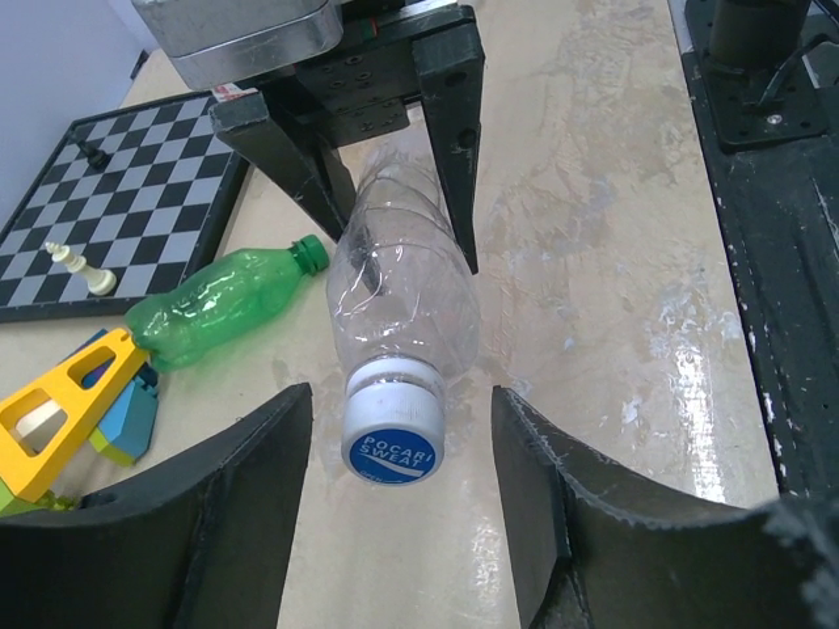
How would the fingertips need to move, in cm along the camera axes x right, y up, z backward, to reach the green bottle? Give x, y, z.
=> (-14.1, 4.4, -25.2)
